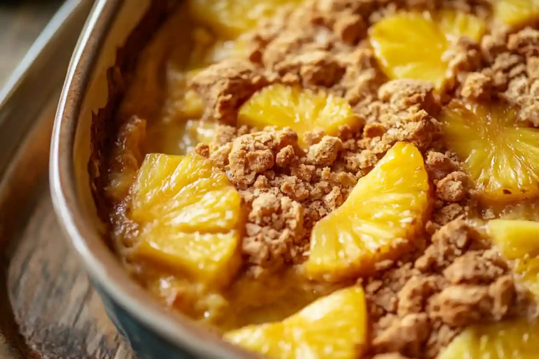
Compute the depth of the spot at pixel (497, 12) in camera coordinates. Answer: It's roughly 41.6 cm from the lens.
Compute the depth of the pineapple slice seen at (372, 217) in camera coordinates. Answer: It's roughly 33.3 cm from the lens.
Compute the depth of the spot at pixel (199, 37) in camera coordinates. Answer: It's roughly 42.7 cm from the lens.
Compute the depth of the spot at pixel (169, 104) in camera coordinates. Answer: It's roughly 40.0 cm from the lens.
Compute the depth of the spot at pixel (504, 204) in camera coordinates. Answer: It's roughly 35.2 cm from the lens.
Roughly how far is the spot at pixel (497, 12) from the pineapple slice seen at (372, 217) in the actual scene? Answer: Best guess: 14.1 cm.
